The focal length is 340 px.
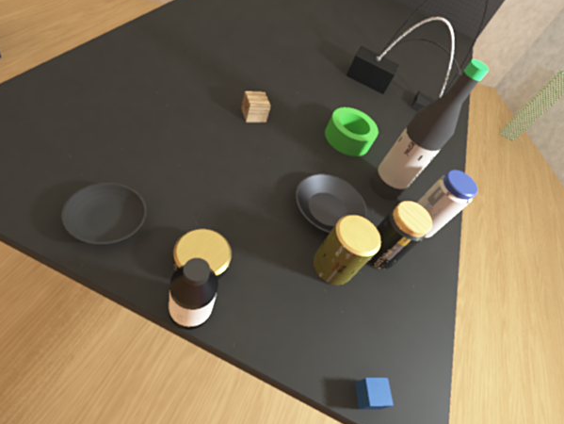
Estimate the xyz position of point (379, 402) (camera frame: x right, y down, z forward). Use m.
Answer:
(0.131, 0.255, 0.456)

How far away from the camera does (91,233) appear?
1.704 ft

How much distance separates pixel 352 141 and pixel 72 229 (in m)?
0.566

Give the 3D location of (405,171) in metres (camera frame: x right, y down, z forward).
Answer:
(0.245, -0.080, 0.680)

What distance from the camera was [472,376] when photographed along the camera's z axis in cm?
153.8

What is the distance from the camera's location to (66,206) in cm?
51.4

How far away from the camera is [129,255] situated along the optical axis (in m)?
0.519

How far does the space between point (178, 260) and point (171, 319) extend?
8.2 cm

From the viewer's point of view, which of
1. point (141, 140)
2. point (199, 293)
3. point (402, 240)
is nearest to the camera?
point (199, 293)

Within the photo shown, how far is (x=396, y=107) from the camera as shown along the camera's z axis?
3.248ft

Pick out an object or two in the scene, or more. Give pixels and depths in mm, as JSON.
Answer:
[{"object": "jar", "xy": [400, 233], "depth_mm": 547}, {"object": "bottle", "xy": [192, 294], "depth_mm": 405}, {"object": "bowl", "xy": [104, 213], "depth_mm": 544}, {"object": "block", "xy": [255, 106], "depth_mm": 745}]

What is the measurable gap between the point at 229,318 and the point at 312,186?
0.312 meters

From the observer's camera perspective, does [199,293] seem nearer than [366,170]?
Yes

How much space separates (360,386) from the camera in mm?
482

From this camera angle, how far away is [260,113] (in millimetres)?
764

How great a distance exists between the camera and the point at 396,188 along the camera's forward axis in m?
0.718

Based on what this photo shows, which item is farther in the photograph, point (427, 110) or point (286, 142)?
point (286, 142)

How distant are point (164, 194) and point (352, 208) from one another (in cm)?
35.9
